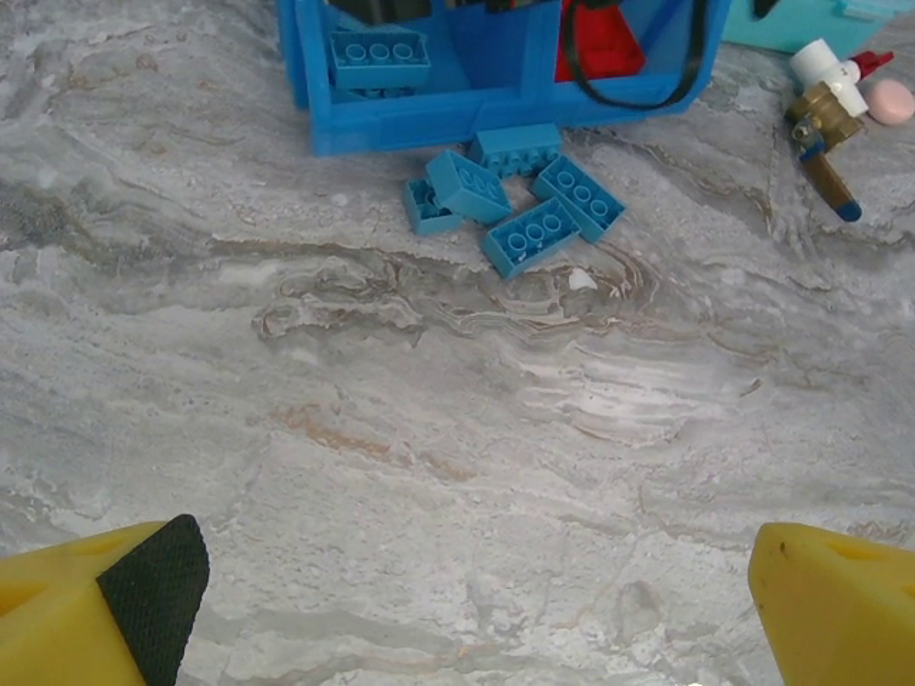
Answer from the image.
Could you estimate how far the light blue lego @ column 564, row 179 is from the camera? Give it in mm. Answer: It's roughly 413mm from the lens.
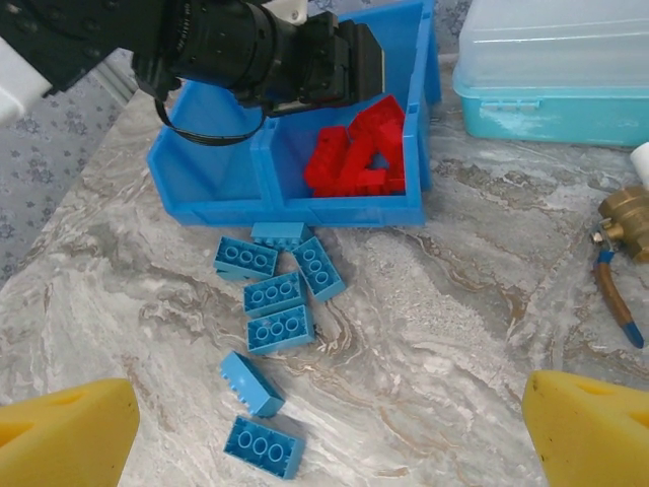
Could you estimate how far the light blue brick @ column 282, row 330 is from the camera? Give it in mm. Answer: It's roughly 383mm from the lens.
